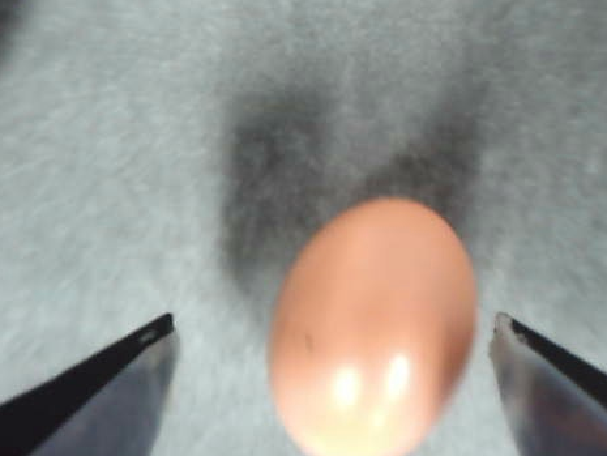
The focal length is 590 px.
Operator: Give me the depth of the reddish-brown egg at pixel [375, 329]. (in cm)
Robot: About 10.9 cm from the camera.
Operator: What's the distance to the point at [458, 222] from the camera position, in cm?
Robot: It's 14.5 cm away.
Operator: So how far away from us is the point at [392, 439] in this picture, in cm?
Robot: 11.0 cm, roughly.
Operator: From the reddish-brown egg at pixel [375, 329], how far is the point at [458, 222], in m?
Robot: Straight line: 0.048 m.
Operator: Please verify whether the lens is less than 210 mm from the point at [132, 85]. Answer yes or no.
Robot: yes
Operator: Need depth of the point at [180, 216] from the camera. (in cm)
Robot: Somewhere near 15.6 cm.
